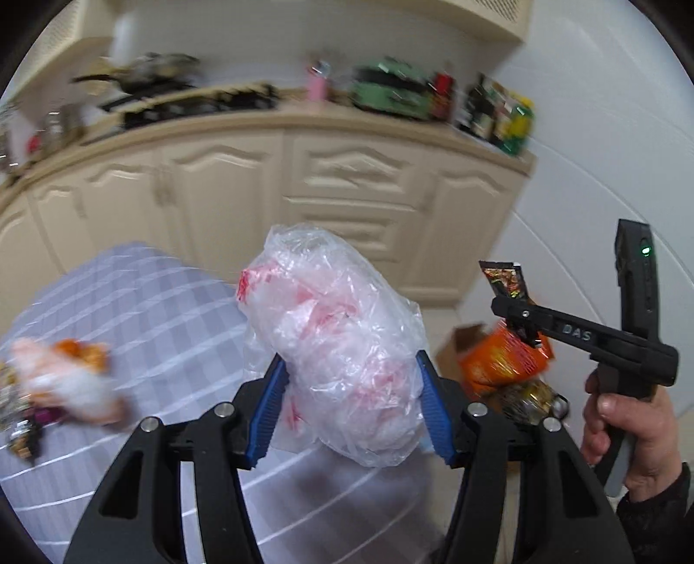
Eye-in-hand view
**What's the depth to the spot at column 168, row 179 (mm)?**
619 millimeters.

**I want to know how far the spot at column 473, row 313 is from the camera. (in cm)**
113.3 centimeters.

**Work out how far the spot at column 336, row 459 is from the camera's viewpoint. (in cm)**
15.3 centimeters.

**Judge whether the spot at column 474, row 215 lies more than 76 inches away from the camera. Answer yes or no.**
No.

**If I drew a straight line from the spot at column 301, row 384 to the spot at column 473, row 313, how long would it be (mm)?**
1195 millimeters.

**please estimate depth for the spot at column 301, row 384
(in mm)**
98 millimeters.

